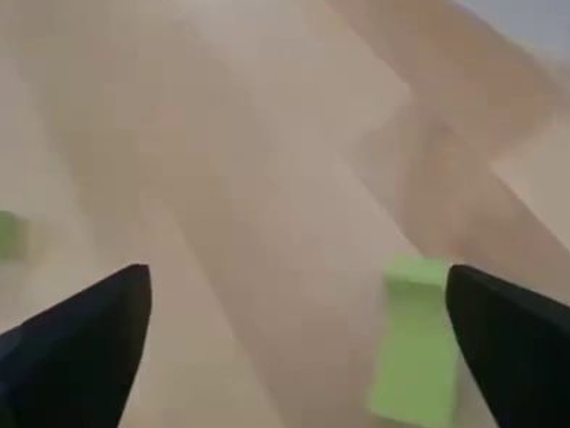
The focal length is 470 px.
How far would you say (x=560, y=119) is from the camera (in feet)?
0.676

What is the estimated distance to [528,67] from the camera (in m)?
0.216

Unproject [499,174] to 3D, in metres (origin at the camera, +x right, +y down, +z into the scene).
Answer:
(0.093, -0.017, 0.208)

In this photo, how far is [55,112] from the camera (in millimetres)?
297

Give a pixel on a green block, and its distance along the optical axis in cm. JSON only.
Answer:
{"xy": [415, 359], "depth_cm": 18.8}

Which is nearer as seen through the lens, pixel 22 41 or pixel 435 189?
pixel 435 189

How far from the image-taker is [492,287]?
9.1 centimetres

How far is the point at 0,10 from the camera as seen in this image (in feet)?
1.133

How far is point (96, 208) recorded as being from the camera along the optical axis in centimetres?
26.6

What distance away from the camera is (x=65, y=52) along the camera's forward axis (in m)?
0.310

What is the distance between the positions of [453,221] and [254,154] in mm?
103

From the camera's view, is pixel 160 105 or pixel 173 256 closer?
pixel 173 256

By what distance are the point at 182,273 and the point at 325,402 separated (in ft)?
0.308

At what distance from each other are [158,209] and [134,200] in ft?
0.060

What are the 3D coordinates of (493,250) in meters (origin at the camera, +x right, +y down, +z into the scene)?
(0.087, 0.015, 0.200)

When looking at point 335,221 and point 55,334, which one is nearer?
point 55,334

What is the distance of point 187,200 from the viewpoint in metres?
0.249

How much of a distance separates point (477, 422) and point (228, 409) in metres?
0.105
